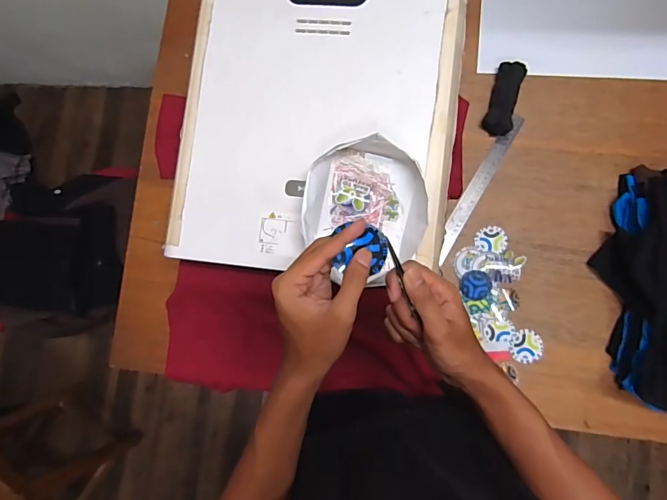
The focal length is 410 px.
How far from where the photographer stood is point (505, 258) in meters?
0.714

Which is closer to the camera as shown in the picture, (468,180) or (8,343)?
(468,180)

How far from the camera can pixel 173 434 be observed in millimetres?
1542

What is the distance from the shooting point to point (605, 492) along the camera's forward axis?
1.202ft

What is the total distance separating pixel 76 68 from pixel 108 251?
1.202 meters

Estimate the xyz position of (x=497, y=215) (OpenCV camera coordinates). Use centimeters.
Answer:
(29.0, -6.0, 72.5)

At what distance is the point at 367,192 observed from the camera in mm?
570

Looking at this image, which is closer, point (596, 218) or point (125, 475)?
point (596, 218)

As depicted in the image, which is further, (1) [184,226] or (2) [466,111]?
(2) [466,111]

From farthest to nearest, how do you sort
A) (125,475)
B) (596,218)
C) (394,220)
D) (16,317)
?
(125,475), (16,317), (596,218), (394,220)

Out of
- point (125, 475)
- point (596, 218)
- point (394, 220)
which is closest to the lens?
point (394, 220)

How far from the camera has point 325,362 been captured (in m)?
0.362

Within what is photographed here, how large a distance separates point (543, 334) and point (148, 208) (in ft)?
2.502

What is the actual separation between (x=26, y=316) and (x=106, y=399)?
684 millimetres

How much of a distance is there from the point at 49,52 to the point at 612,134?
2009mm

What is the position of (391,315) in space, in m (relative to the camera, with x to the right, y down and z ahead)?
(0.060, 0.067, 0.422)

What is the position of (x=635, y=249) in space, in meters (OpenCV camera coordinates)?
(0.477, -0.001, 0.649)

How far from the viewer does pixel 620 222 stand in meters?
0.682

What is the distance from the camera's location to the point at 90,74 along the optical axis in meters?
1.755

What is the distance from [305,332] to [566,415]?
0.563 m

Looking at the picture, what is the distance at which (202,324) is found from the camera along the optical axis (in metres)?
0.739

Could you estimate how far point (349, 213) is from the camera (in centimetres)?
57.5

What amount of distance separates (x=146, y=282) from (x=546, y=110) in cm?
80.0
